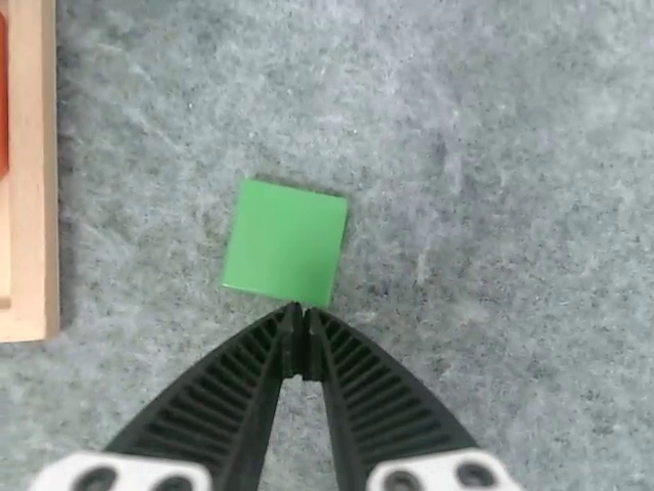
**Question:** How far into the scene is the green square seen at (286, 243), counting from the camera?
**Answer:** 150 mm

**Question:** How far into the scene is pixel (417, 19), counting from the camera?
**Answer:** 163 mm

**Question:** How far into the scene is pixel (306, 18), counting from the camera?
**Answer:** 158 mm

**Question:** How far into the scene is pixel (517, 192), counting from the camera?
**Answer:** 165 mm

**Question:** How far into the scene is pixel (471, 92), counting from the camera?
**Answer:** 164 mm

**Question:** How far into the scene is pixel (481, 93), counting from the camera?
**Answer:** 164 mm

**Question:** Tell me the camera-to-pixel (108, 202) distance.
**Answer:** 146 mm

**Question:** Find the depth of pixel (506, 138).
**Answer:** 165 mm

